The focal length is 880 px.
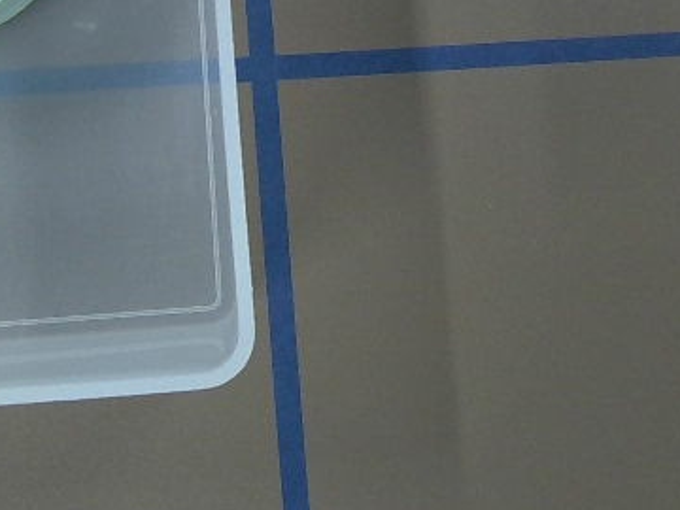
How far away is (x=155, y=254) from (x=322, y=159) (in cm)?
7.3

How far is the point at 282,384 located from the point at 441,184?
0.099m

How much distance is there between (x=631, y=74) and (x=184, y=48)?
0.590 feet

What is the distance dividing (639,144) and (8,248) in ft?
0.820

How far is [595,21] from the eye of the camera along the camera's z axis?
35.0 cm

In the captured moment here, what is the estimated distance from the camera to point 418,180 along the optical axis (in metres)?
0.345

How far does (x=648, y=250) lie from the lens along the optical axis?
0.351 meters

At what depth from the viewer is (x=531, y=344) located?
0.348m

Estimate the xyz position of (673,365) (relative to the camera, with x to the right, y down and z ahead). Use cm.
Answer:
(13.4, 4.4, 35.1)

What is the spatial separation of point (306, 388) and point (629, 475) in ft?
0.435

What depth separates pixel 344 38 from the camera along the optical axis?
0.344m

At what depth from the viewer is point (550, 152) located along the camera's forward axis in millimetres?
349

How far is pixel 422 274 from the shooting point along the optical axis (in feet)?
1.133

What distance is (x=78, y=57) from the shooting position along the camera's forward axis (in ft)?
1.107

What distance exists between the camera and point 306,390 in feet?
1.124

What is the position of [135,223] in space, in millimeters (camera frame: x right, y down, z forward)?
(-78, -12, 338)

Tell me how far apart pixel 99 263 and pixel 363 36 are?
0.135 m

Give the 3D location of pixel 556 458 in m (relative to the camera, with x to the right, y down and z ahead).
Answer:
(0.085, 0.080, 0.348)
